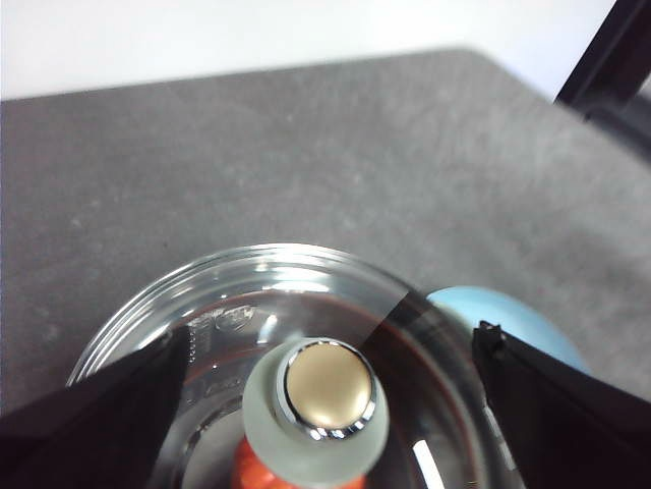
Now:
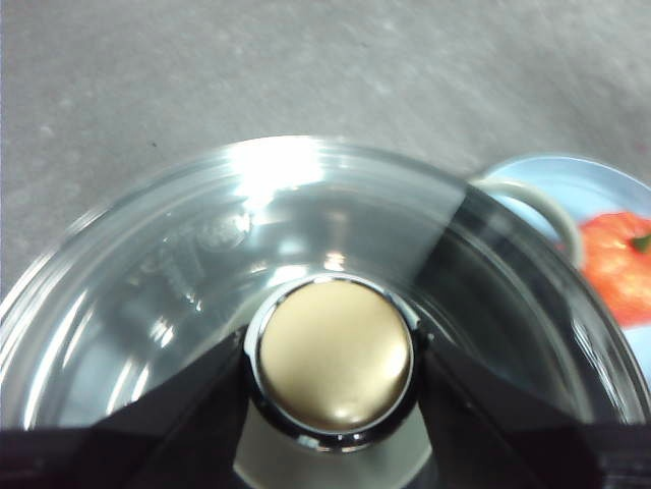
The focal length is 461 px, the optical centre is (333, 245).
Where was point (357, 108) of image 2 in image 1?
[329, 236]
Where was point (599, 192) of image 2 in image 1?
[508, 320]
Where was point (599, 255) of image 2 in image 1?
hidden
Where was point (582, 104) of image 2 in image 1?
[497, 254]
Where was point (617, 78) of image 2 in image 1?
[524, 238]
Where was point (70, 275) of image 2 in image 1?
[136, 329]
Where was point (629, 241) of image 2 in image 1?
hidden
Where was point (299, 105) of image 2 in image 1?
[285, 228]
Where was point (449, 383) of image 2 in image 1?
on the gripper
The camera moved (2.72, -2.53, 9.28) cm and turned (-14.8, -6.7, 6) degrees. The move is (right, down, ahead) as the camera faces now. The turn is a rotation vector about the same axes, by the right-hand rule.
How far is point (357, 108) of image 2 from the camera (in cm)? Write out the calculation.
In image 1: (329, 236)
Lens distortion: small
Without the rotation = (329, 236) rotated by (14.8, 6.7, -6) degrees = (377, 111)
Disparity in x = 377 - 357 = 20 px
Pixels from centre = 377 - 333 = 44 px
Depth = (focal length · move right - pixels from centre · move ahead) / disparity = (461 · 2.72 - 44 · 9.28) / 20 = (1253.92 - 408.32) / 20 = 845.6 / 20 = 42.3 cm
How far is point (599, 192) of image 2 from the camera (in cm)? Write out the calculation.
In image 1: (508, 320)
Lens distortion: small
Without the rotation = (508, 320) rotated by (14.8, 6.7, -6) degrees = (573, 178)
Disparity in x = 573 - 599 = -26 px
Pixels from centre = 573 - 333 = 240 px
Depth = (focal length · move right - pixels from centre · move ahead) / disparity = (461 · 2.72 - 240 · 9.28) / (-26) = (1253.92 - 2227.2) / (-26) = -973.28 / (-26) = 37.4 cm
